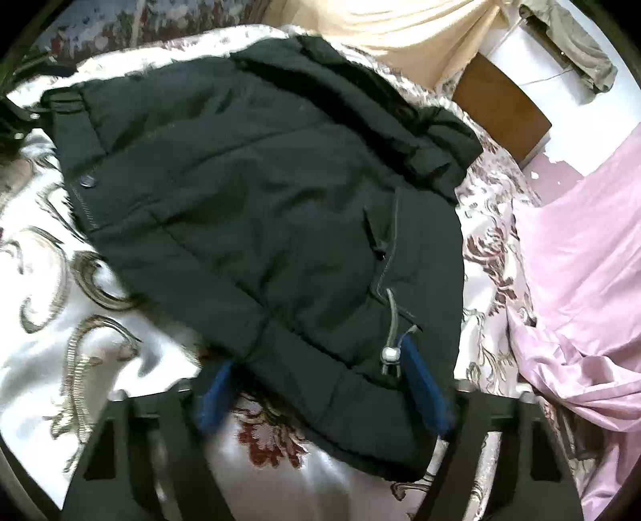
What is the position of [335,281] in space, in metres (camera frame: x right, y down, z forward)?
(0.007, 0.005, 0.138)

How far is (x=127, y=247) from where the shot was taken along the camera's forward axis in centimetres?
8.8

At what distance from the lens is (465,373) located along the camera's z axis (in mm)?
153

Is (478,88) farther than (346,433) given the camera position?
Yes

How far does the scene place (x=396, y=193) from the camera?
0.838 ft

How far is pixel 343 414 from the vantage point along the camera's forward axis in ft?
0.313

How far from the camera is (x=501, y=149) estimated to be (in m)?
1.160

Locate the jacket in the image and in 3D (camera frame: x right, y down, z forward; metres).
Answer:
(261, 200), at (-0.037, -0.043, 0.139)

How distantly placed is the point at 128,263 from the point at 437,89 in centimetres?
183.2

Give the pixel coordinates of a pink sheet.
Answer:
[581, 280]

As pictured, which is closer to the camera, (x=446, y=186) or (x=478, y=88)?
(x=446, y=186)

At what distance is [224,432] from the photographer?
3.66 inches

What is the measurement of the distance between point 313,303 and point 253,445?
8.0 centimetres

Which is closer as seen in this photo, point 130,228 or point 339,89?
point 130,228

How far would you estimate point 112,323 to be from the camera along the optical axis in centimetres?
8.2

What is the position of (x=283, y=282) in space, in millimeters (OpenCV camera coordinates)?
(-20, 5, 126)

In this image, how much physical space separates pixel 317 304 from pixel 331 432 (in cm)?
6.4

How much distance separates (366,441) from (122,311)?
0.422 feet

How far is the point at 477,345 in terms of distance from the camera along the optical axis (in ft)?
0.593
